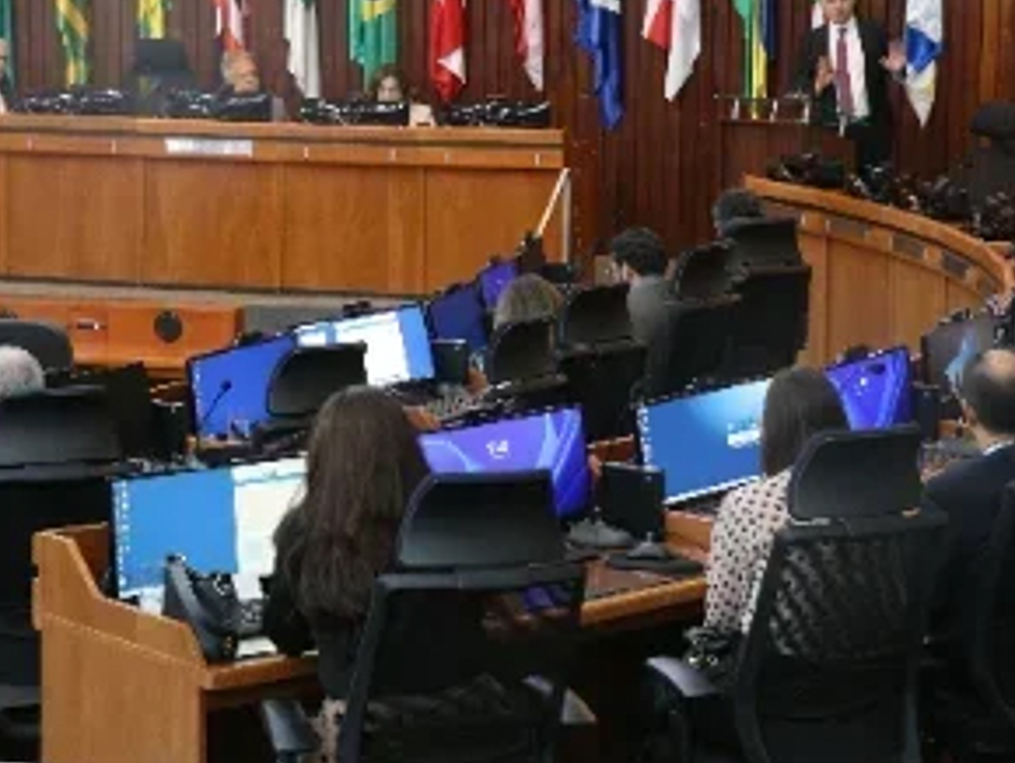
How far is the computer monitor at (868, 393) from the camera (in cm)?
864.1
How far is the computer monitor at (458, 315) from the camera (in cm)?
1125.0
